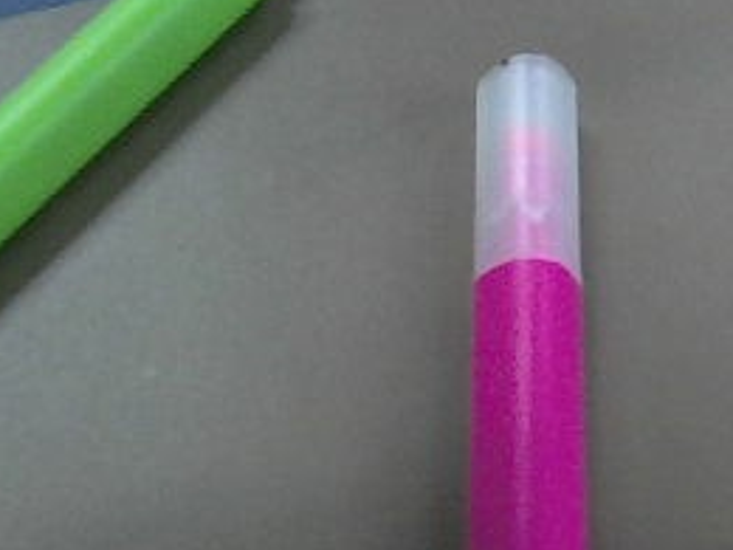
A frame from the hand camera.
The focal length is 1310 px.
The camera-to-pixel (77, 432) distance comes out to 18.7 cm.
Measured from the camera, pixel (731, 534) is 17.9 cm away.
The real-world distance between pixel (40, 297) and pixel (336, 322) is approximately 4.4 cm.
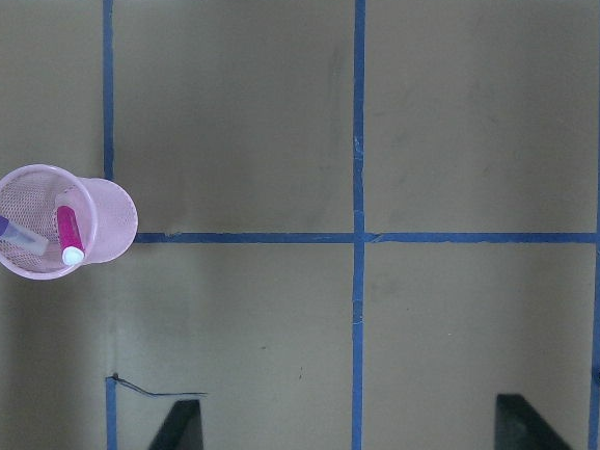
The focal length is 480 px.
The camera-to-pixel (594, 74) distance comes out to 46.5 cm.
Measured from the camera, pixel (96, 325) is 48.3 cm away.
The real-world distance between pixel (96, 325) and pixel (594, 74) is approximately 54.9 cm.
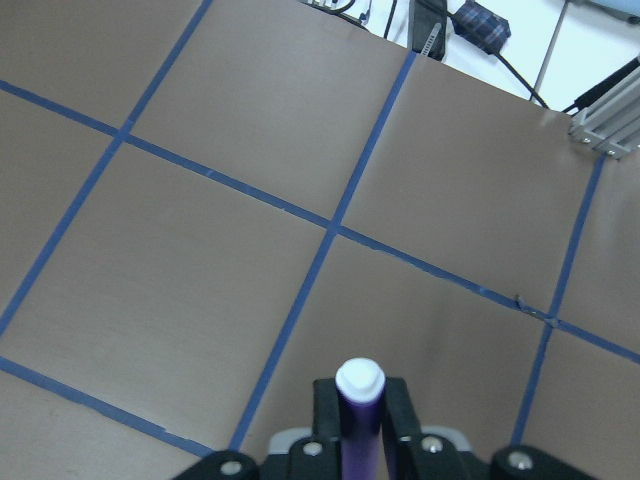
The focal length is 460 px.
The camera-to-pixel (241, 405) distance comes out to 42.4 cm.
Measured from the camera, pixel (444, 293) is 47.5 cm away.
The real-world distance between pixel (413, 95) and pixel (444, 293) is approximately 22.9 cm.
